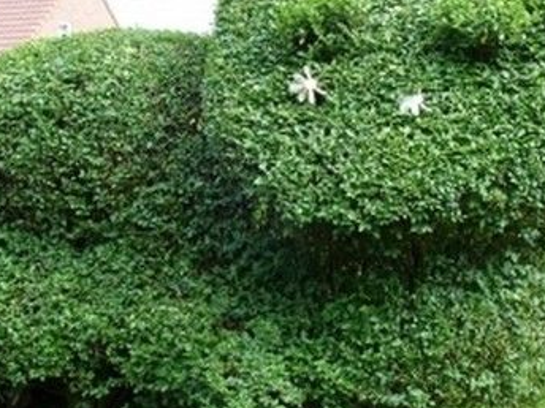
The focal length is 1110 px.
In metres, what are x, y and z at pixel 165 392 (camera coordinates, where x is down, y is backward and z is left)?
(0.87, -5.12, 0.49)

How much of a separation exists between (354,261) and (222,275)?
28.5 inches

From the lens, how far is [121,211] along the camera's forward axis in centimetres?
541

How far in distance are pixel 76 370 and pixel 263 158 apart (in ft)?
5.29

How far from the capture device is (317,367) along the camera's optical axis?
15.6ft

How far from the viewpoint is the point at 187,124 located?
537 centimetres

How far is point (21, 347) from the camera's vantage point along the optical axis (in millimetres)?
5360

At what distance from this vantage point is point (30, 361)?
536cm

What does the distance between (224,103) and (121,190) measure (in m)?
0.99

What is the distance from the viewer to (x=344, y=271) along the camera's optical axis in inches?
190

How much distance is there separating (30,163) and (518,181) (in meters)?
2.38

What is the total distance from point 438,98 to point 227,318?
139 centimetres

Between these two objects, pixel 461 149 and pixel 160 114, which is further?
pixel 160 114

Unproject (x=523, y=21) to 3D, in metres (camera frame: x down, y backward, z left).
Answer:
(-0.76, -4.59, -1.04)

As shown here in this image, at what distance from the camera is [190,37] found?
5.81m

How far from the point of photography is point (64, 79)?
5.47 meters

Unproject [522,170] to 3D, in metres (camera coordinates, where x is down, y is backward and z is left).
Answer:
(-0.14, -4.49, -1.01)

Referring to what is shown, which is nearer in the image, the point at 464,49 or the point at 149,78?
the point at 464,49

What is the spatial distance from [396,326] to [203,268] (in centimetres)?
101

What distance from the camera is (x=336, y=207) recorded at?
4.35 m

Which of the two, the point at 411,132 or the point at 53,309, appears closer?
the point at 411,132
